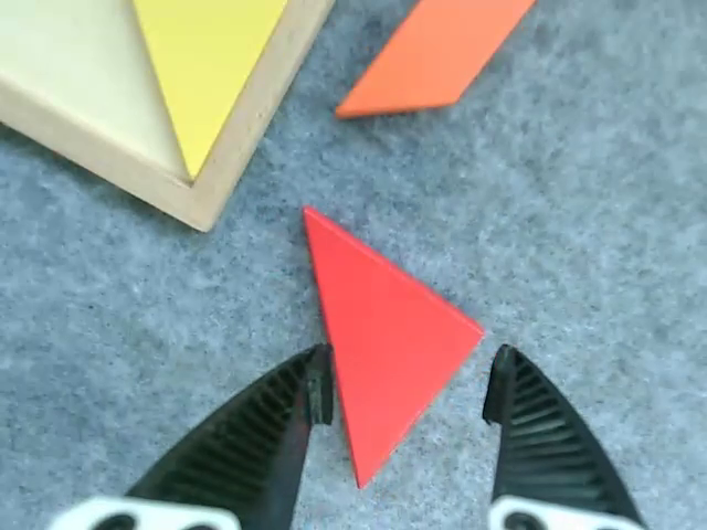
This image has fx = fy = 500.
> how far is the square wooden tray at (241, 123) from the orange parallelogram at (438, 50) in real life
Reply in plain English.
Roughly 5.8 cm.
> how far is point (402, 363) from point (449, 205) in real life
Reply in plain English.
Roughly 5.1 cm.
> how far is the yellow triangle at (203, 54) from point (388, 125) in real life
Reply in plain English.
Roughly 5.5 cm.
> how far is point (625, 124) from point (85, 388) in real life
Reply in plain English.
Roughly 19.0 cm.
> how far is point (519, 392) from point (127, 25) in real life
Reply in plain English.
Roughly 14.1 cm.
